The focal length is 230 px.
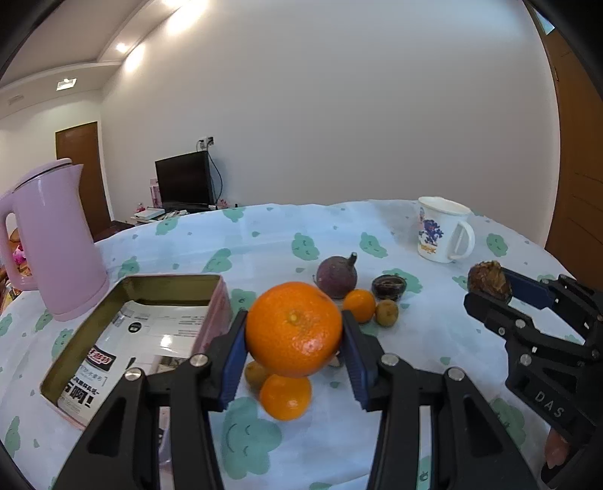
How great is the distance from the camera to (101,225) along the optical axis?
2908mm

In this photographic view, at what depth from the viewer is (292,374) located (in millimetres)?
88

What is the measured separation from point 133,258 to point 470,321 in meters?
0.523

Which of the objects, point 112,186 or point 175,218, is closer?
point 175,218

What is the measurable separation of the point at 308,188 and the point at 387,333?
1.304m

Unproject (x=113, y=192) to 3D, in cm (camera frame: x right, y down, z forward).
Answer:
(-304.6, -90.7, 277.2)

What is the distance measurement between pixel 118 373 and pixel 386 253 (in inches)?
16.33

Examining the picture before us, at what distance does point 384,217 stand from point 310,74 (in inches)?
47.90

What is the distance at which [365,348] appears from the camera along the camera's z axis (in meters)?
0.082

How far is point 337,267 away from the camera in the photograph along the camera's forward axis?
0.257 metres

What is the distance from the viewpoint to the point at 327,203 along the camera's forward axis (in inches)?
55.99

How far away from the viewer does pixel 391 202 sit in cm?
45.9

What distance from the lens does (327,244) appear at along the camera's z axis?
15.61 inches

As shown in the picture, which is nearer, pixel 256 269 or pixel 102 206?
pixel 256 269

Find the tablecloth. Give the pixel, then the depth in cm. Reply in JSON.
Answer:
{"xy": [433, 332], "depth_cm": 20.6}

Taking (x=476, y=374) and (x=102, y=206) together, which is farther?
(x=102, y=206)

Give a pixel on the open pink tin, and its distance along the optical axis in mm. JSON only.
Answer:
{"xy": [151, 290], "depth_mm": 244}

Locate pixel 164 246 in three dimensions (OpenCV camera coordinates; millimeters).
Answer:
(-238, 0, 352)

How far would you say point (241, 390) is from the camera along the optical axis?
155 millimetres
